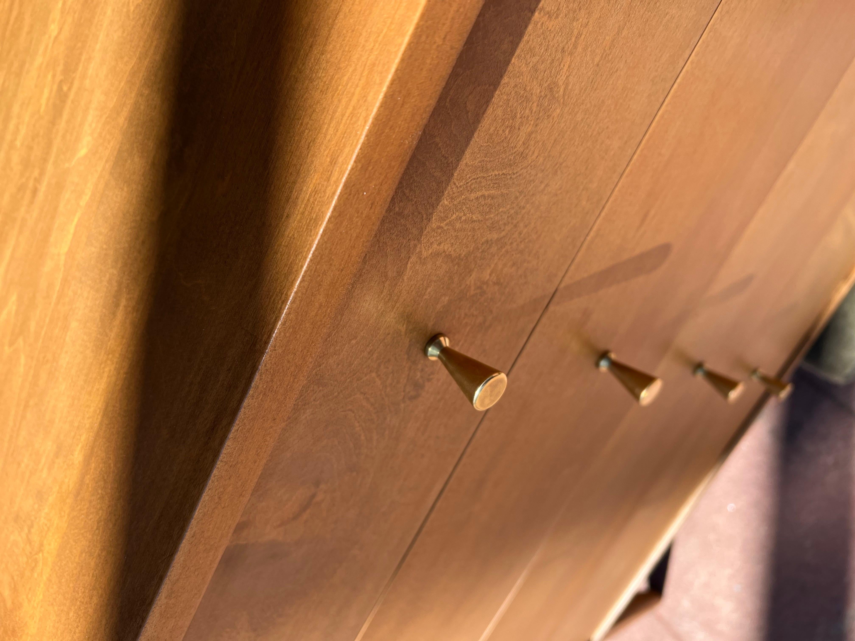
(1) What is the true length of the polished brass hardware at pixel column 468, row 374, not its size in pixels in inches? Format: JSON
Solution: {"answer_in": 1}
(2) How far into the scene is the polished brass hardware at pixel column 468, row 374, counting from the camera in inches? Format: JSON
Solution: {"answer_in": 13}
